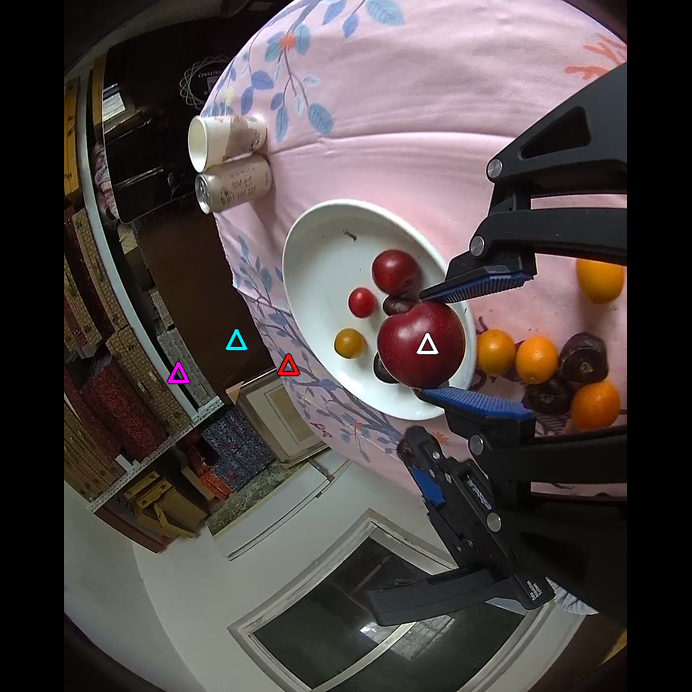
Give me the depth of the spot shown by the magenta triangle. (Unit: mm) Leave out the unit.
983
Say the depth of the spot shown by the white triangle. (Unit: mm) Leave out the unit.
106
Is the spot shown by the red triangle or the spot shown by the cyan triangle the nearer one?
spot shown by the red triangle
